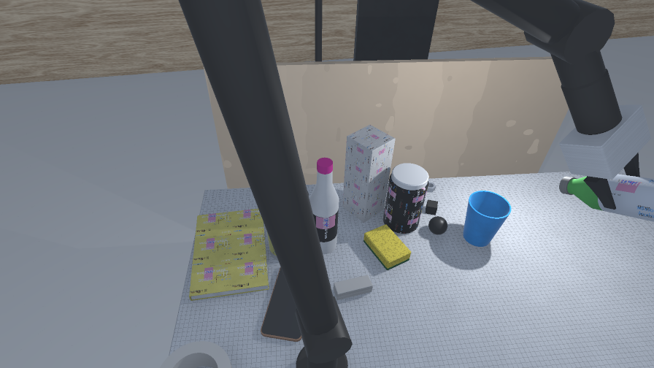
Range to the ball @ 438,225?
[1] 417 mm
[2] 861 mm
[3] 1780 mm
[4] 202 mm
[2] 861 mm
What depth does the camera see the cup @ 481,224 at?
[1] 1390 mm
[2] 4086 mm
[3] 2383 mm
[4] 810 mm
[4] 810 mm
Which is the closer of the two, the spot at pixel 514,123 or the book @ 228,255?
[1] the book @ 228,255
[2] the spot at pixel 514,123
[1] the book @ 228,255
Give me the depth of the bottle @ 325,206.
[1] 1142 mm
[2] 2669 mm
[3] 747 mm
[4] 1746 mm
[3] 747 mm
